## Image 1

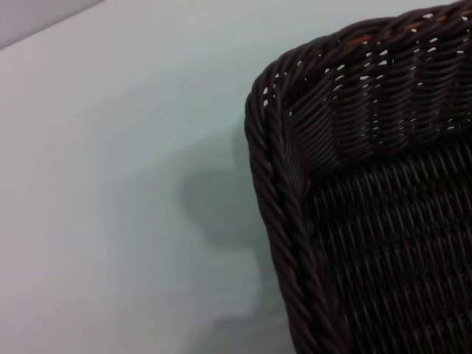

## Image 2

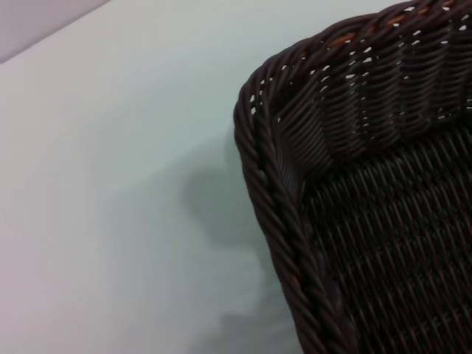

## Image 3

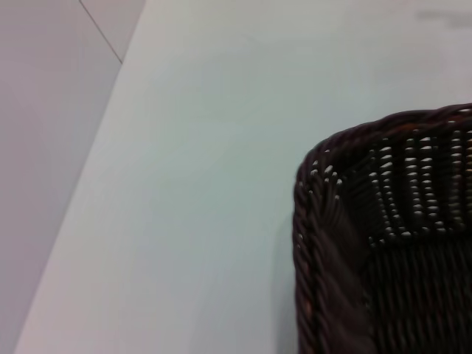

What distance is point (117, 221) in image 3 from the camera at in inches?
Point (117, 221) in image 3 has a depth from the camera of 18.1 inches.
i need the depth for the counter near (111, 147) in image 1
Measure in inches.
The z-distance from the camera to the counter near (111, 147) in image 1 is 13.1 inches.
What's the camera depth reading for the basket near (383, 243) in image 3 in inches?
The camera is separated from the basket near (383, 243) in image 3 by 14.7 inches.
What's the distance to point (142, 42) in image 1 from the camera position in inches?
The distance from the camera to point (142, 42) in image 1 is 14.3 inches.
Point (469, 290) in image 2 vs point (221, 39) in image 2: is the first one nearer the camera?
yes
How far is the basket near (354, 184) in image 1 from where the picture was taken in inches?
The z-distance from the camera to the basket near (354, 184) in image 1 is 11.7 inches.
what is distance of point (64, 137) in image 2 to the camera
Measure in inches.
Point (64, 137) in image 2 sits 13.6 inches from the camera.
